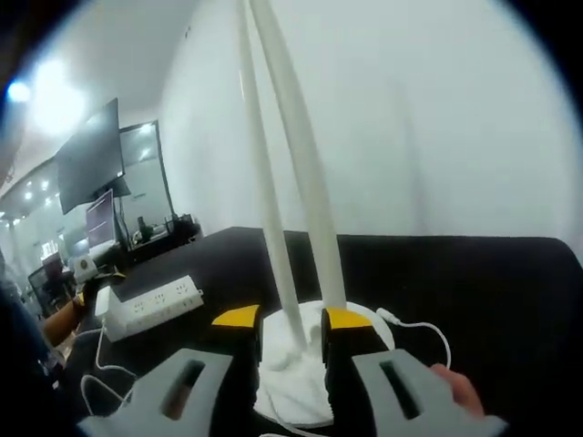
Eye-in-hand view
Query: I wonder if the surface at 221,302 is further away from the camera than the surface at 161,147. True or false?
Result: False.
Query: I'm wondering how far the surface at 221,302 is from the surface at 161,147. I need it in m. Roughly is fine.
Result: 2.77 meters.
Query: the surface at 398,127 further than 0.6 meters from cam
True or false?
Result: False.
